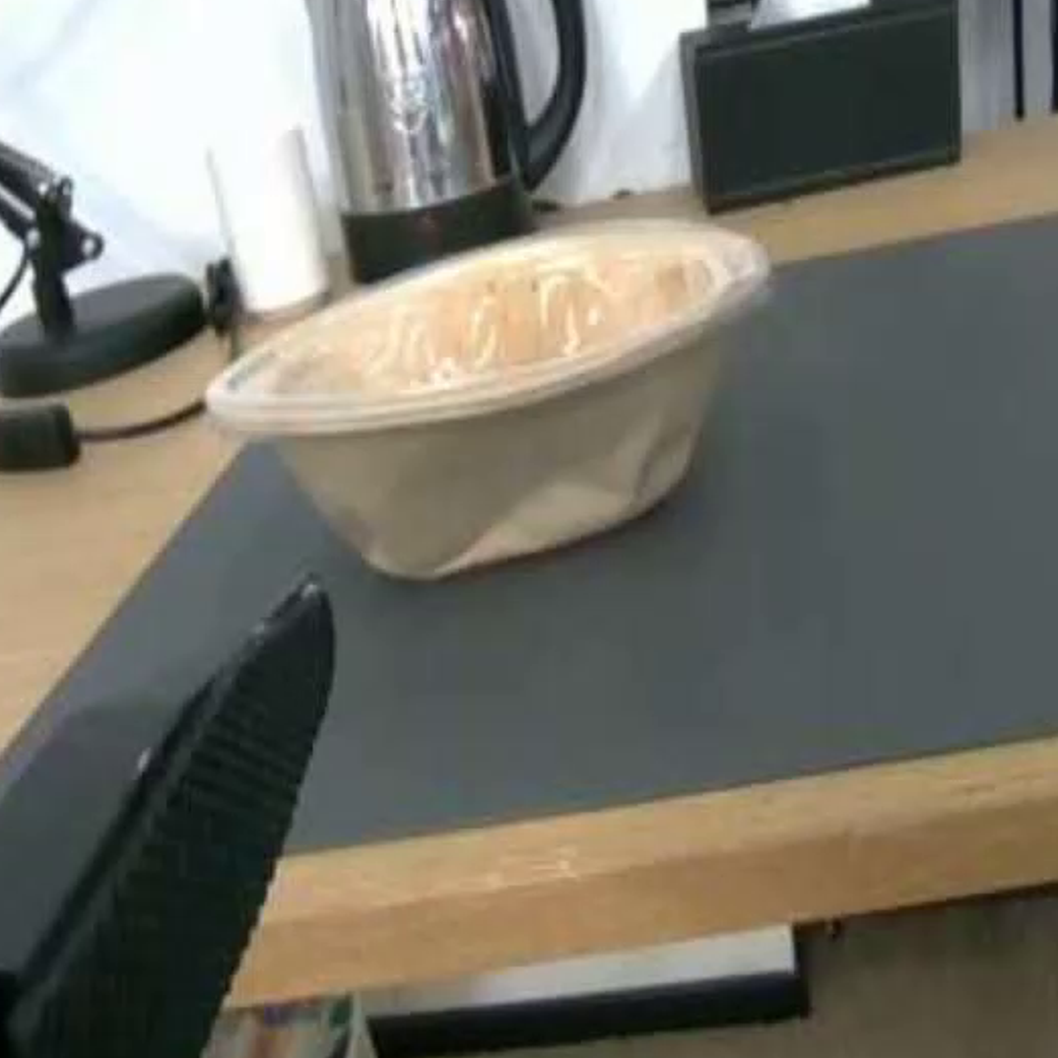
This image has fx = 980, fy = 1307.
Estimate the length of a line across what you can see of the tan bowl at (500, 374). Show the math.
Actual size ≈ 12.3 cm
Edges: (462, 257), (557, 544)
Size in pixels = √((557 − 462)² + (544 − 257)²) = 302 px
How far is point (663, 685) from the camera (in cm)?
29.2
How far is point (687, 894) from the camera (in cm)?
24.1
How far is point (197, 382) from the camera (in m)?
0.64
